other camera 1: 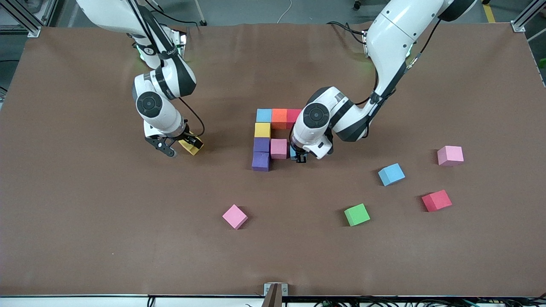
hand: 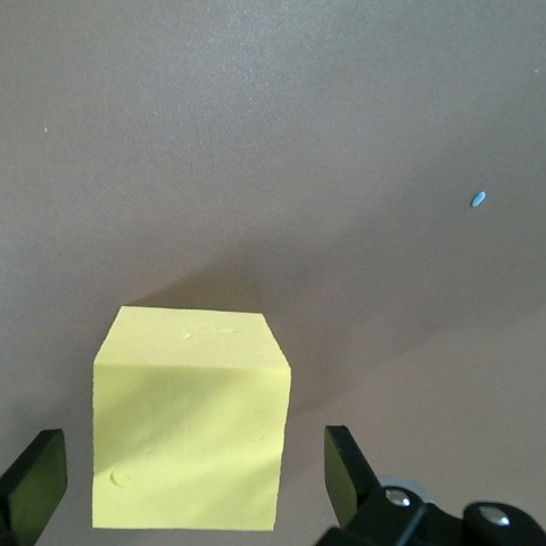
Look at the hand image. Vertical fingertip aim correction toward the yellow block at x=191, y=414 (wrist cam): Up.
